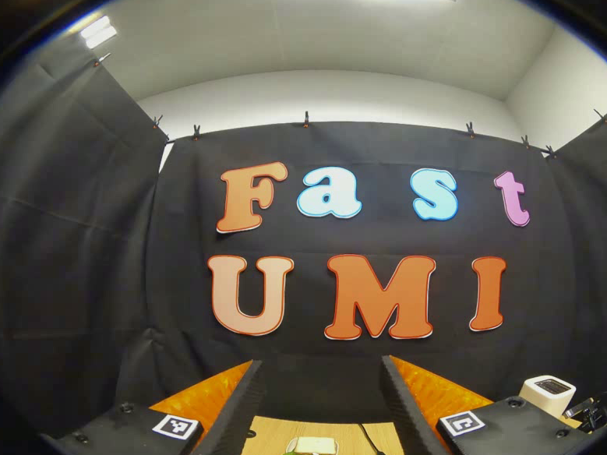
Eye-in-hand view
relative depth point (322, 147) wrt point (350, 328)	21.5 cm
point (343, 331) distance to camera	67.2 cm
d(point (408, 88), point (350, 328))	219.1 cm
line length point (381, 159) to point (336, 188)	21.3 cm
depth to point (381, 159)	83.1 cm
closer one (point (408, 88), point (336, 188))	Point (336, 188)
